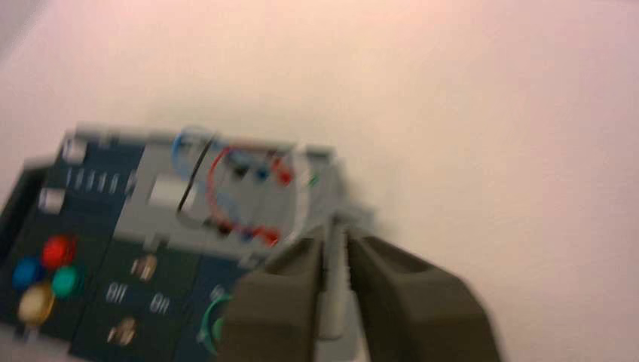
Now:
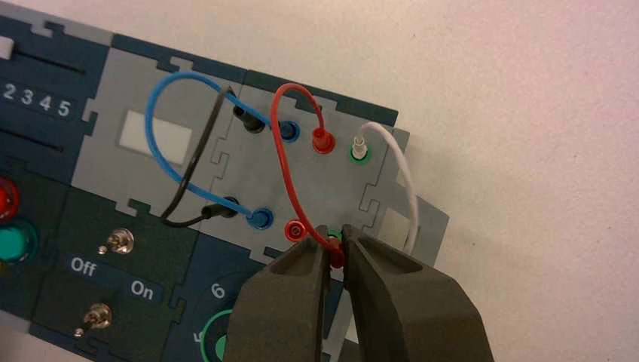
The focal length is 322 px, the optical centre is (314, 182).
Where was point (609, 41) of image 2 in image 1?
[480, 102]
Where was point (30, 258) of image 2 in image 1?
[78, 289]
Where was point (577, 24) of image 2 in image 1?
[457, 95]
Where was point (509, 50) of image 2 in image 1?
[417, 115]
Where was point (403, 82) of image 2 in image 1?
[349, 145]
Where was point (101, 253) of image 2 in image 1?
[132, 274]
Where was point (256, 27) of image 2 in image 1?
[245, 124]
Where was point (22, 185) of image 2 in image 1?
[80, 236]
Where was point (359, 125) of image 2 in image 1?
[308, 164]
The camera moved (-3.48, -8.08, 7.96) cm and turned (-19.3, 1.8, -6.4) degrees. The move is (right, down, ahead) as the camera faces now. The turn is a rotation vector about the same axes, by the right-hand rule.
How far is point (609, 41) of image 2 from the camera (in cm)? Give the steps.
Same point in image 1: (480, 102)
Lens distortion: small
With the camera's turn undone = (480, 102) rotated by (19.3, -1.8, 6.4) degrees = (506, -3)
Shift in x = 506 − 609 = -103 px
Pixels from centre = 506 − 314 = 192 px
Depth = (focal length × move right − pixels from centre × move ahead) / shift = (322 × (-3.48) − 192 × 7.96) / (-103) = (-1120.56 − 1528.32) / (-103) = -2648.88 / (-103) = 25.7 cm
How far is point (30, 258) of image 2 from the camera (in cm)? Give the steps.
Same point in image 1: (78, 289)
Lens distortion: small
With the camera's turn undone = (78, 289) rotated by (19.3, -1.8, 6.4) degrees = (67, 152)
Shift in y = 152 − 258 = -106 px
Pixels from centre = 152 − 182 = -30 px
Depth = (focal length × move down − pixels from centre × move ahead) / shift = (322 × (-8.08) − (-30) × 7.96) / (-106) = (-2601.76 − (-238.8)) / (-106) = -2362.96 / (-106) = 22.3 cm
